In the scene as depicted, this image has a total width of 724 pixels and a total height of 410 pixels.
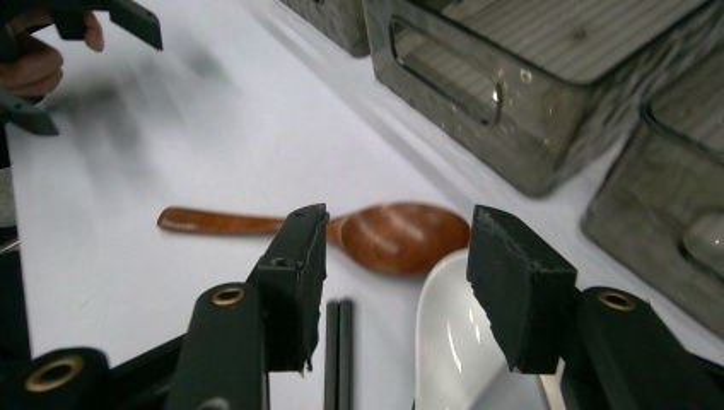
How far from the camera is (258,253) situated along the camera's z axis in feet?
0.68

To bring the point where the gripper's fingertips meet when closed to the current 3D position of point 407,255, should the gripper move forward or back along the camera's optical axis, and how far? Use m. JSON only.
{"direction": "forward", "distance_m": 0.059}

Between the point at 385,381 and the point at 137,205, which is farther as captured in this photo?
the point at 137,205

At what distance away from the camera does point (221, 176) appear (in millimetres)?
244

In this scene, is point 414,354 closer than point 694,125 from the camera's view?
Yes

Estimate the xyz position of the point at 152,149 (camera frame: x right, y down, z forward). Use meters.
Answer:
(-0.154, -0.041, 0.273)

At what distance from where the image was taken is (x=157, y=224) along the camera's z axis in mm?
222

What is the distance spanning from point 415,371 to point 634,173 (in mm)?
116

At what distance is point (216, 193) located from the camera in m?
0.24

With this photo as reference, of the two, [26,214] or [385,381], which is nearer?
[385,381]

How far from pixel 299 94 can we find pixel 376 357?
19.4 cm

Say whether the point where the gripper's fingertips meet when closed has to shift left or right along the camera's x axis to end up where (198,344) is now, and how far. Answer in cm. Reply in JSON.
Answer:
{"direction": "left", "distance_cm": 3.3}

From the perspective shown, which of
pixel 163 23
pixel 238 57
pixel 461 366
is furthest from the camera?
pixel 163 23

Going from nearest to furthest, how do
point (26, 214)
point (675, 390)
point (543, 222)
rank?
point (675, 390)
point (543, 222)
point (26, 214)

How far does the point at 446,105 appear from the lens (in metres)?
0.21

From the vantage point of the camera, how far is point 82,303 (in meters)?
0.21

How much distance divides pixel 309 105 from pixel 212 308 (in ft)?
0.73

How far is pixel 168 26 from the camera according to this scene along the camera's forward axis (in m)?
0.37

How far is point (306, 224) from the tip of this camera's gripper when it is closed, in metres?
0.03

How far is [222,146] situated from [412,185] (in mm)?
139

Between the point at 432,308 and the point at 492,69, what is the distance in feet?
0.35

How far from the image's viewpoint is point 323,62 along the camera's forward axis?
293mm

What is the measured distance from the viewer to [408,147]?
228 millimetres

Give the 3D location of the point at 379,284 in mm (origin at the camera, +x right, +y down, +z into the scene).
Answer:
(9, 39, 184)

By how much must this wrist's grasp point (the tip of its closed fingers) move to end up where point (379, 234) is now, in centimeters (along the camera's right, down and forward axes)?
(0.0, 0.8, 6.8)

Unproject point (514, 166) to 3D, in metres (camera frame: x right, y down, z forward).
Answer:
(0.078, -0.020, 0.189)

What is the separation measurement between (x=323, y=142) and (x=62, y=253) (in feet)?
0.59
